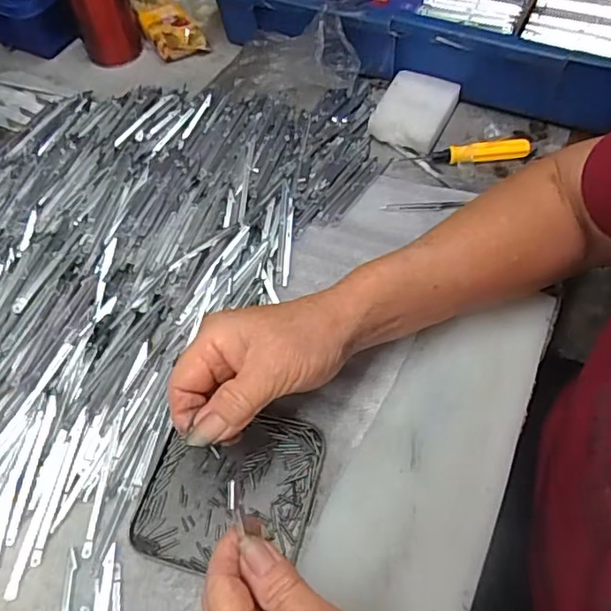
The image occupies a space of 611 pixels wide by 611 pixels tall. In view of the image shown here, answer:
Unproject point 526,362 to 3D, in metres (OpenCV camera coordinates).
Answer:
(0.149, 0.038, 0.383)

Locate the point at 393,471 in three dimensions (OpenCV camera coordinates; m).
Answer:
(0.054, 0.102, 0.349)

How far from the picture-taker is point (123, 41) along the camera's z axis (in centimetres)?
59.3

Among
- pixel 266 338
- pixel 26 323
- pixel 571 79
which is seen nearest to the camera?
pixel 266 338

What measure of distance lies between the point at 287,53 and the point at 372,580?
17.39 inches

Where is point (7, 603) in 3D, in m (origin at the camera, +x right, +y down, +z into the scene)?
(-0.172, 0.172, 0.327)

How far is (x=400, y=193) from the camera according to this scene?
1.566 feet

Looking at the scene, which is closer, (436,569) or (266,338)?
(266,338)

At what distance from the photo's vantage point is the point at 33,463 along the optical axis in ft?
1.173

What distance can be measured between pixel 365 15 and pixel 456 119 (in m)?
0.124

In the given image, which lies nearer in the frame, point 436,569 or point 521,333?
point 436,569

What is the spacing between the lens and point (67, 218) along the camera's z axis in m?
0.437

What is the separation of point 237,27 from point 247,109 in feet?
0.422

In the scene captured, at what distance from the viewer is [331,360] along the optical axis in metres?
0.297

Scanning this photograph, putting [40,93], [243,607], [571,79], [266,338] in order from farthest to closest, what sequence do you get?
[40,93] > [571,79] > [266,338] > [243,607]

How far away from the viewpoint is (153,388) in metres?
0.387

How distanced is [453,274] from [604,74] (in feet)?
0.787

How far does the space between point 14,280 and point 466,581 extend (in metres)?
0.345

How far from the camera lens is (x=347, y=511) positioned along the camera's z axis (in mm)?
335

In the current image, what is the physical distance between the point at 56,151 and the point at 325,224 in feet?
0.791

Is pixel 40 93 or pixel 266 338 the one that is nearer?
pixel 266 338

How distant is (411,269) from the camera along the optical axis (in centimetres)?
32.9

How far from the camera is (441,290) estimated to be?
0.338 meters
